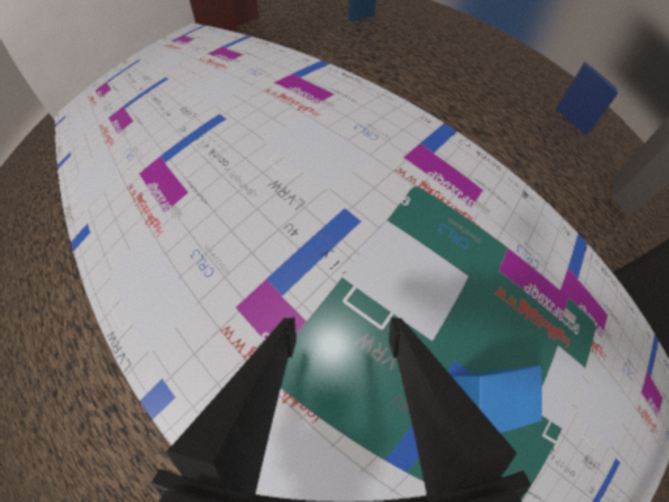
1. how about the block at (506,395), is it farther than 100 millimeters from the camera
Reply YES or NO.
YES
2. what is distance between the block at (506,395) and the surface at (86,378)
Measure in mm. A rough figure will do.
A string stretched from the block at (506,395) to the surface at (86,378) would measure 1526 millimeters.
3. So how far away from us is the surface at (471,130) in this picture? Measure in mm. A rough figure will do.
Along the camera's viewing axis, the surface at (471,130) is 1448 millimeters out.
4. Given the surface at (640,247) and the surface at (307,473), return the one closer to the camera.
Of the surface at (640,247) and the surface at (307,473), the lower depth value goes to the surface at (307,473).
